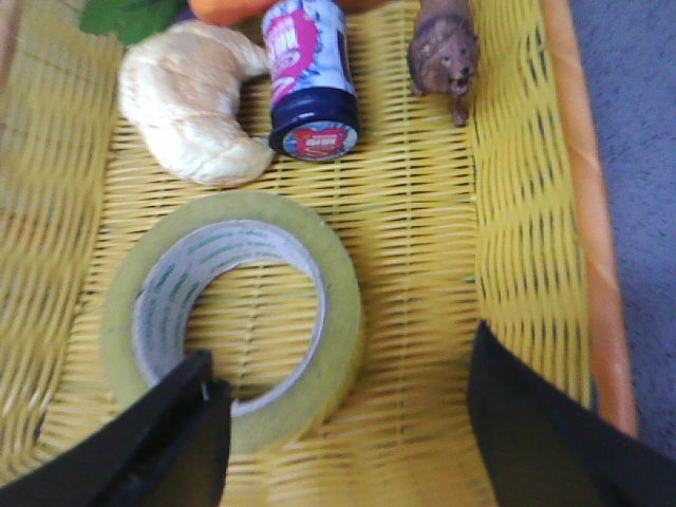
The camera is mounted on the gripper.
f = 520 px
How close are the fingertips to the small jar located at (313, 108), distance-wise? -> 174 millimetres
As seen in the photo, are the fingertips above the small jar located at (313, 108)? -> no
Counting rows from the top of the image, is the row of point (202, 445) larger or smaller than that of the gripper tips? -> larger
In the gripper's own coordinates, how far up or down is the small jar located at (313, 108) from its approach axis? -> 42 millimetres up
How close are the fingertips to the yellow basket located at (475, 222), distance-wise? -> 178 millimetres
